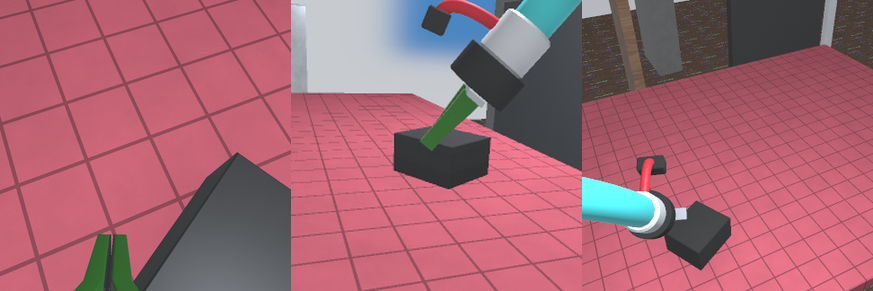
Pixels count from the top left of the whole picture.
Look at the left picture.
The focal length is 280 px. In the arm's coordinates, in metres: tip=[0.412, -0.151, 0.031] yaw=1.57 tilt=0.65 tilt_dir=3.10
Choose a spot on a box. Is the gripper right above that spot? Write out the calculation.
Box: at (259, 242)
Going straight down, the gripper lands at: (113, 252)
Error right in the picture ≈ 0.061 m
Error up in the picture ≈ 0.004 m
Picture right, in the arm's axes = (cos(yaw), sin(yaw)) = (cos(1.57), sin(1.57)) = (0.001, 1.000)
Picture up, in the arm's axes = (-sin(yaw), cos(yaw)) = (-1.000, 0.001)
Move = error right × picture right + error up × picture up = 0.061 × (0.001, 1.000) + 0.004 × (-1.000, 0.001) = (-0.004, 0.061) m
Target = tip + move = (0.412, -0.151) + (-0.004, 0.061) = (0.408, -0.090) m
Length of the move = √((-0.004)² + 0.061²) = 0.061 m
Lined up (within 0.02 m)? 0.061 ≥ 0.02, so no
